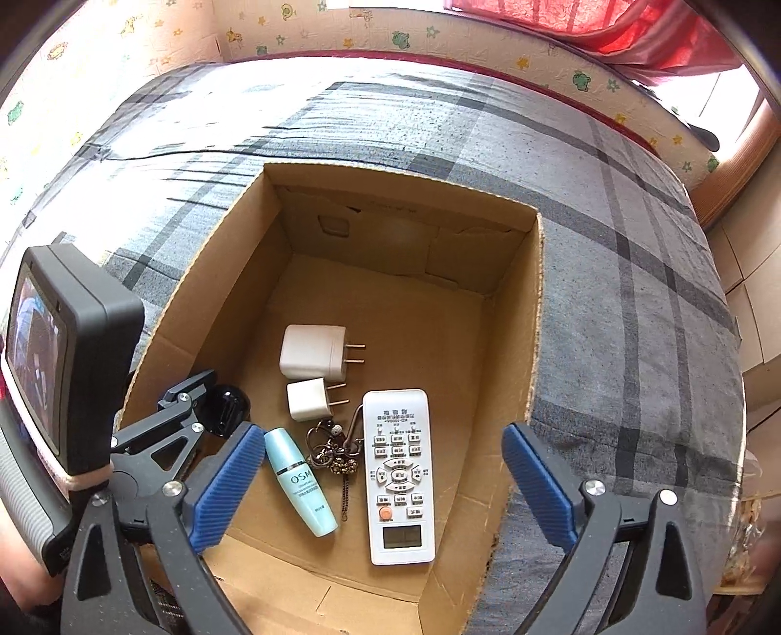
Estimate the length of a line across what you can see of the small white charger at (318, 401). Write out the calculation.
True size ≈ 2.9 cm
Edge pixels: (314, 379), (321, 418)
Apparent size = √((321 - 314)² + (418 - 379)²) = 40 px
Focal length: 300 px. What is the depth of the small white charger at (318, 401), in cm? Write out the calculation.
Distance from the camera = focal length · true size / apparent size = 300 · 2.9 / 40 = 21.8 cm
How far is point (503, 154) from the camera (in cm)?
39.8
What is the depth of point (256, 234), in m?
0.21
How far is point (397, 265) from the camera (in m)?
0.28
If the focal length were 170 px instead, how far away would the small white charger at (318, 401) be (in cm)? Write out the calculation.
Distance from the camera = focal length · true size / apparent size = 170 · 2.9 / 40 = 12.3 cm
